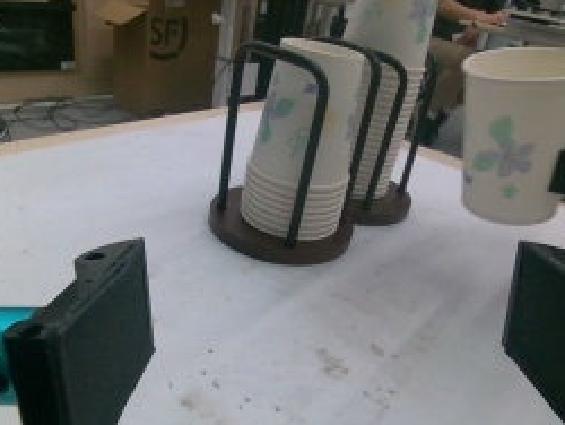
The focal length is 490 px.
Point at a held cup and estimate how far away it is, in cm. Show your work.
Position in the image: (529, 134)
Endpoints: (538, 223), (542, 49)
Size in the image = √((542 - 538)² + (223 - 49)²) = 174 px
Actual size ≈ 9.4 cm
Depth = focal length · actual size / size in the image = 490 · 9.4 / 174 = 26.5 cm
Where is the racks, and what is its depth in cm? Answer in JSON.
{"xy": [317, 114], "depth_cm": 27.9}
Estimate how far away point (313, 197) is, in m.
0.320
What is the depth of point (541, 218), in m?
0.270
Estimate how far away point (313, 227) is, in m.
0.334
